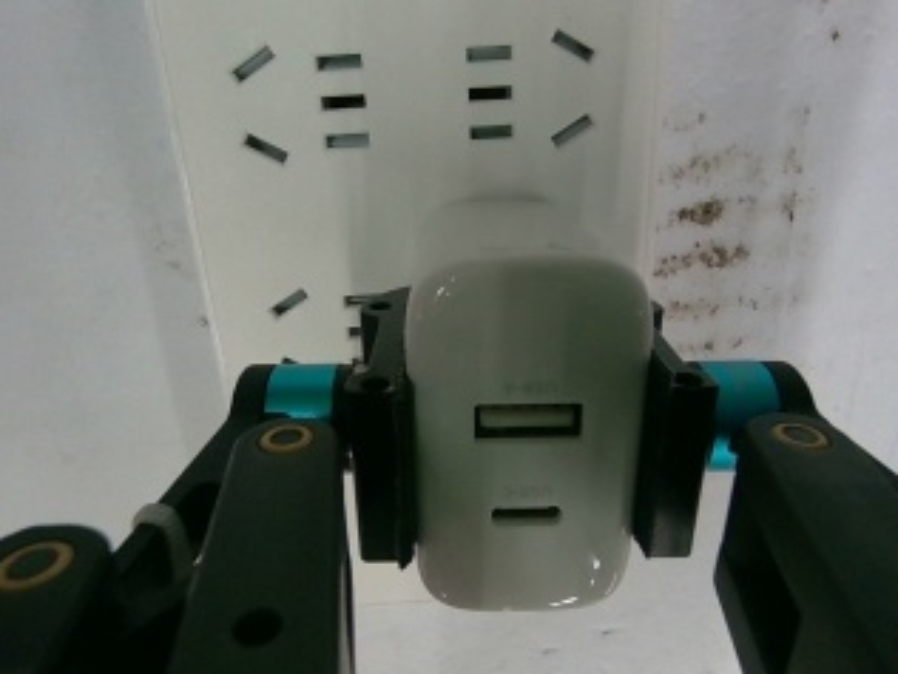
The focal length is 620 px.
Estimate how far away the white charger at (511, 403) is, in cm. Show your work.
True size ≈ 3.0 cm
Edge pixels: (416, 403), (640, 403)
Size in pixels = 640 - 416 = 224 px
Depth = focal length · true size / size in pixels = 620 · 3.0 / 224 = 8.3 cm
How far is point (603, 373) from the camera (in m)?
0.081
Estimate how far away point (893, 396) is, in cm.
16.4
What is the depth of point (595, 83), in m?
0.106
